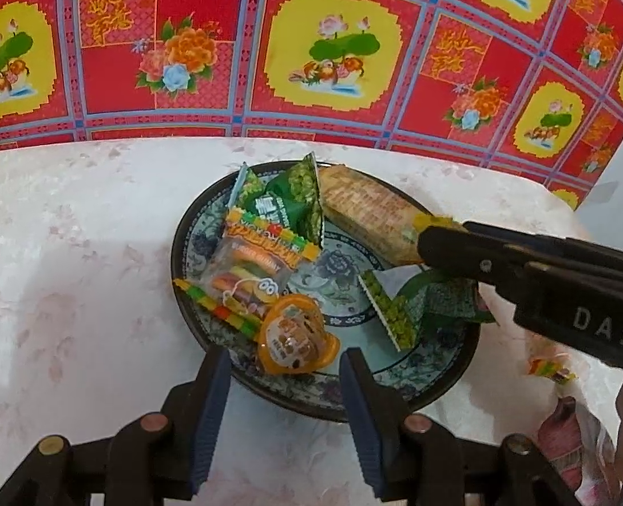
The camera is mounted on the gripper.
I'd like to know how much farther the spot at (x=334, y=273) is than the spot at (x=255, y=300) from where the camera is.
(a) 48 mm
(b) 85 mm
(a) 48 mm

Now find how far the spot at (x=4, y=246) is from the spot at (x=556, y=345).
(a) 747 mm
(b) 519 mm
(c) 360 mm
(c) 360 mm

Give me the range from the camera to the spot at (x=4, y=246).
(a) 157 mm
(b) 97 mm
(c) 254 mm
(a) 157 mm

Which is more close to camera, the spot at (x=330, y=81) or the spot at (x=211, y=318)?
(a) the spot at (x=211, y=318)
(b) the spot at (x=330, y=81)
(a) the spot at (x=211, y=318)

How far away from the viewer does the spot at (x=556, y=345) sit?
(a) 184 mm
(b) 131 mm
(a) 184 mm

How far is the spot at (x=25, y=501) from where the picture was taken?
(a) 18 mm
(b) 85 mm
(c) 40 mm
(d) 183 mm
(c) 40 mm

How much distance lies between the spot at (x=211, y=318) and the spot at (x=255, y=300), point to point?
(a) 112 mm
(b) 23 mm
(c) 39 mm
(d) 66 mm
(b) 23 mm

What is the Euclidean distance between the spot at (x=25, y=501) and the spot at (x=334, y=273)?
(a) 179 mm
(b) 46 mm
(c) 91 mm
(d) 354 mm
(a) 179 mm

